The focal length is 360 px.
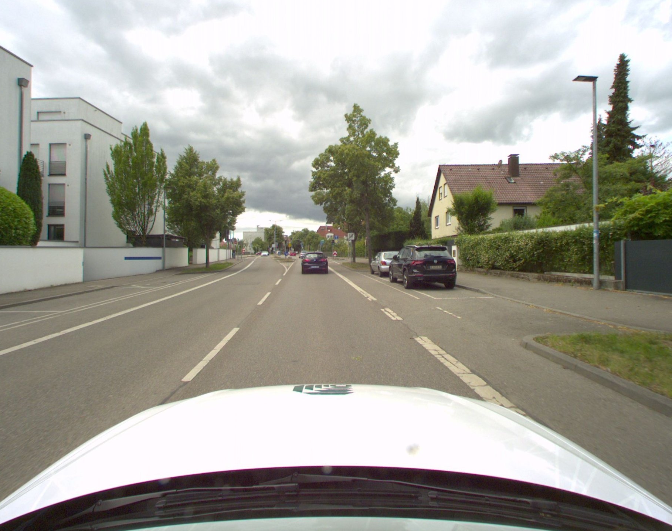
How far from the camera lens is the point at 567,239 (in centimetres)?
1255

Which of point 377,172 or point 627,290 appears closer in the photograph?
point 627,290

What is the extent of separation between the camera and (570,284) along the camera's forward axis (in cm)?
1194

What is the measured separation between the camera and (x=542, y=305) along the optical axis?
30.7 feet

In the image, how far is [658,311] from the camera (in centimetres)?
768

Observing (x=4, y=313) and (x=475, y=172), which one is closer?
(x=4, y=313)

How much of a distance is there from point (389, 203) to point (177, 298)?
18006 mm

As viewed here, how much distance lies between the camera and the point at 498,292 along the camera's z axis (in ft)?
39.0

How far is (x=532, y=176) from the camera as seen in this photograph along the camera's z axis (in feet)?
113

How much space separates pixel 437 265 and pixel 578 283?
4.21 m

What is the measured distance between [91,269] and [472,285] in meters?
24.2

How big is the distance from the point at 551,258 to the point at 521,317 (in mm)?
6933

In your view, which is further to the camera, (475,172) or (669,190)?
(475,172)

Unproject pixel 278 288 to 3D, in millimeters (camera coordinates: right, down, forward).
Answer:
(-2372, 913, 14502)

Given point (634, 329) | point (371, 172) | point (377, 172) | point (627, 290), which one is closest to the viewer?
point (634, 329)

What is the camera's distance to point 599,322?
7.42 m

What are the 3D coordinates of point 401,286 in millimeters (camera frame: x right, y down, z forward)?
(2635, 810, 14794)

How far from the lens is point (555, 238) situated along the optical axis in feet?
42.8

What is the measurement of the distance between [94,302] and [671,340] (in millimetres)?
13807

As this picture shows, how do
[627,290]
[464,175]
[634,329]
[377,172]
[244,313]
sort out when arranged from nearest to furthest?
[634,329] < [244,313] < [627,290] < [377,172] < [464,175]

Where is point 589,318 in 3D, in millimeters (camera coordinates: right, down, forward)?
(5210, 1062, 7772)

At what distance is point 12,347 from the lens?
577 centimetres

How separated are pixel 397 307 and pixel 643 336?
4817 millimetres
